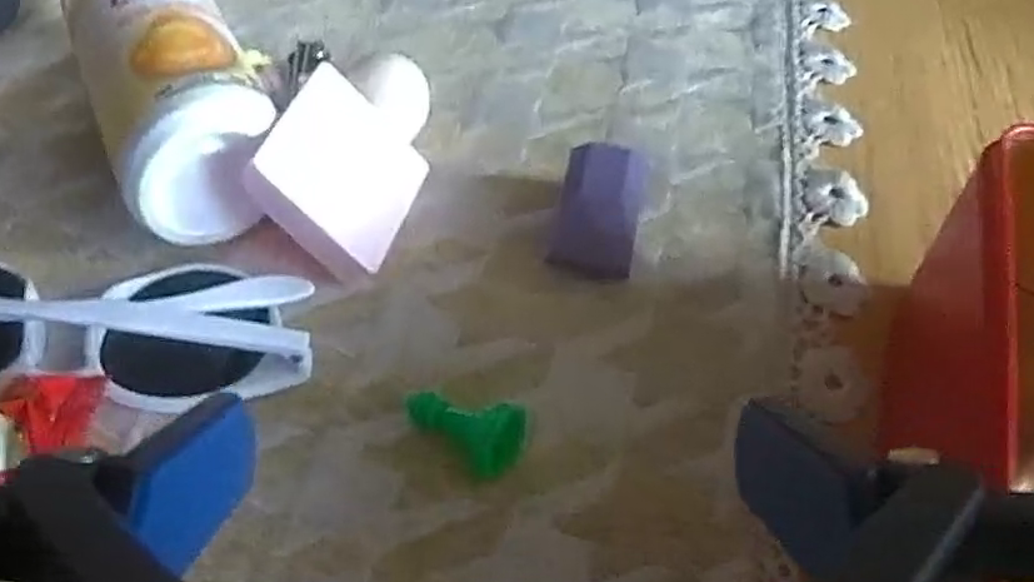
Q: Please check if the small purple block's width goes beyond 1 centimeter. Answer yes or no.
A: yes
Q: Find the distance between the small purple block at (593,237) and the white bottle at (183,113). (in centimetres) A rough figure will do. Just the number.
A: 11
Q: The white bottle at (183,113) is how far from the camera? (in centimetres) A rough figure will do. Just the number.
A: 21
